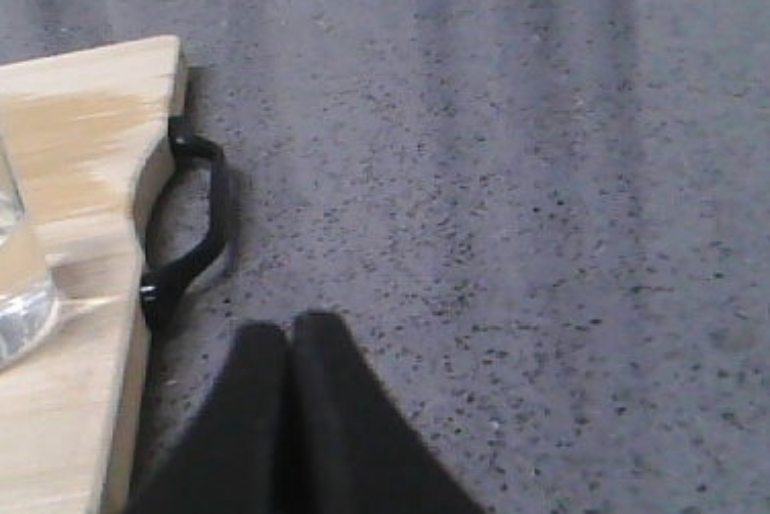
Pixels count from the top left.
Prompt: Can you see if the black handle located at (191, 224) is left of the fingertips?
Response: yes

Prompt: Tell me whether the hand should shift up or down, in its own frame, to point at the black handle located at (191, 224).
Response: down

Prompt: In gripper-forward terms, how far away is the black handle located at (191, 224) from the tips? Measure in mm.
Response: approx. 188 millimetres

